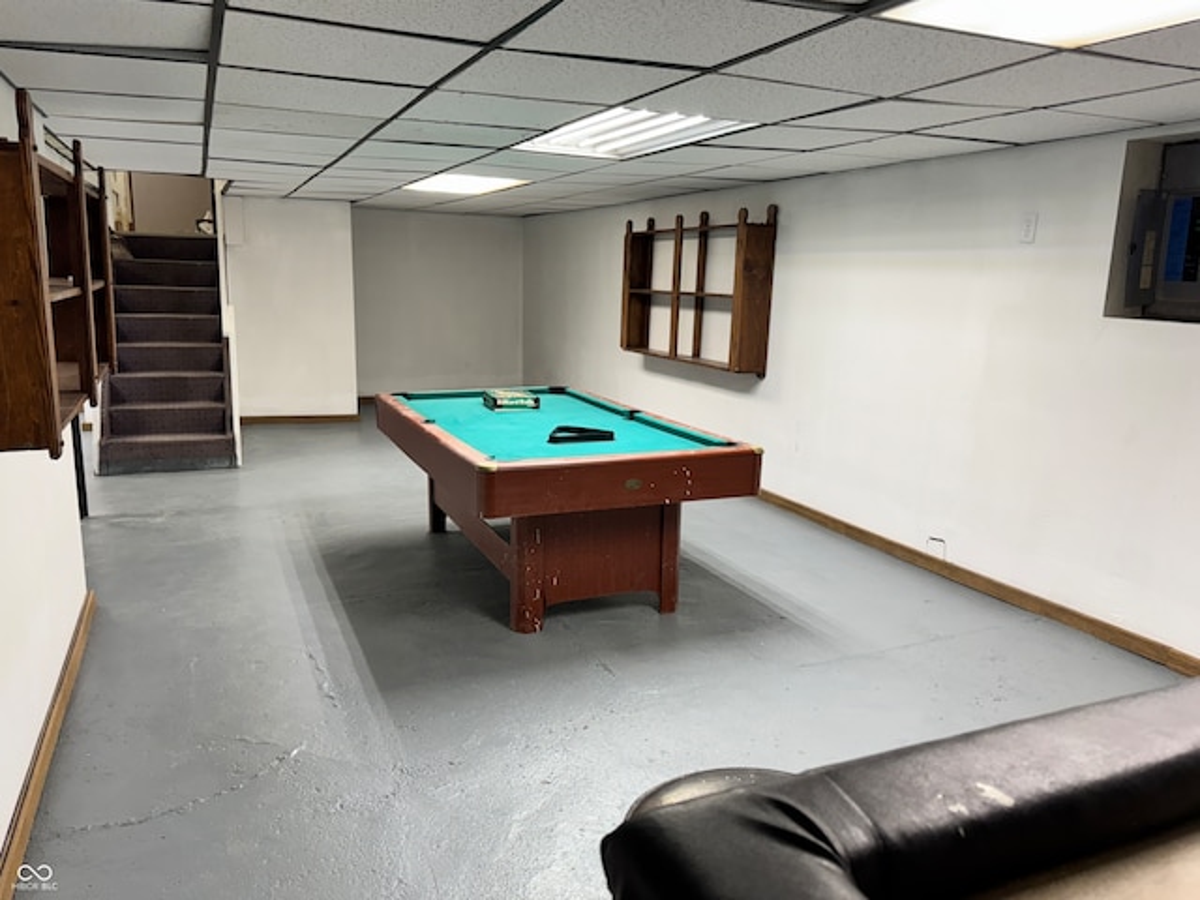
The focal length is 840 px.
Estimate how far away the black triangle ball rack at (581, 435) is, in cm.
388.9
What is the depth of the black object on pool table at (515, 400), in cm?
480.7
